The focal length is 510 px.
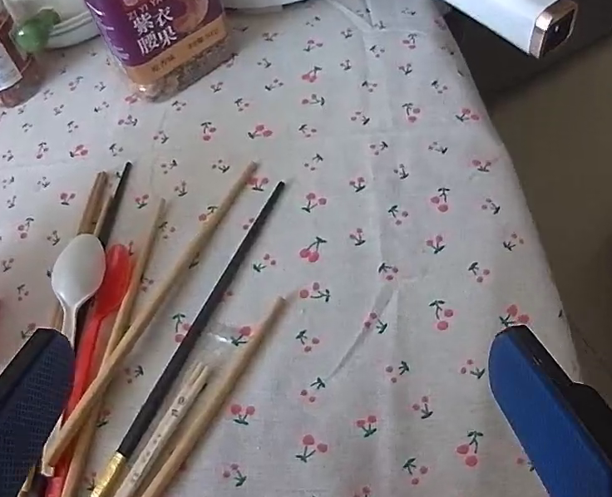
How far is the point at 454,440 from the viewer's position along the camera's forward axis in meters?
0.240

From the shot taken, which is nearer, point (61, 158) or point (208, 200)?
point (208, 200)

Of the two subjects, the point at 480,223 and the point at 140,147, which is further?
the point at 140,147

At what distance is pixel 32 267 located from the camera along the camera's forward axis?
32.9cm

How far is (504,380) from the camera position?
106mm

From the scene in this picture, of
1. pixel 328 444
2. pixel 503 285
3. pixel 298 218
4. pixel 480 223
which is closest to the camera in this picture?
pixel 328 444

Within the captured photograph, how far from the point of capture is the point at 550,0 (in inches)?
9.49

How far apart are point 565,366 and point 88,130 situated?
0.382 m

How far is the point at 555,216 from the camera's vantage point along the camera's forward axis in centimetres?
62.5

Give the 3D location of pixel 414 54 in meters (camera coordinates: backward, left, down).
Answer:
(-0.375, -0.086, -0.150)

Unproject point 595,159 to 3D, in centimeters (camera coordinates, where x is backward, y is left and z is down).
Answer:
(-65.2, -42.3, -11.8)

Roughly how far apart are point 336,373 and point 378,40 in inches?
10.52

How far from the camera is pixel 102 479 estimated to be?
24.7 cm

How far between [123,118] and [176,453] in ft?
0.867

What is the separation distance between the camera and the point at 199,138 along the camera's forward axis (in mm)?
365

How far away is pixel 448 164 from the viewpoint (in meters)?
0.324

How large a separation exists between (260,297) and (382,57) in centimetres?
21.2

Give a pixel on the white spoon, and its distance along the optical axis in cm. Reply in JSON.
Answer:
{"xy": [78, 273], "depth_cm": 30.0}
